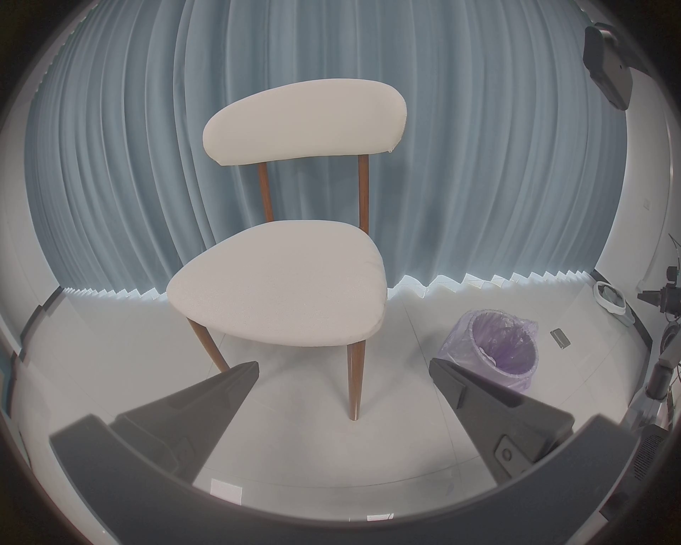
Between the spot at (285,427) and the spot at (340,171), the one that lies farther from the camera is the spot at (340,171).
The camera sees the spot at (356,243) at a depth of 385 millimeters.
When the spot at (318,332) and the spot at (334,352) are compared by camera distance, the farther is the spot at (334,352).
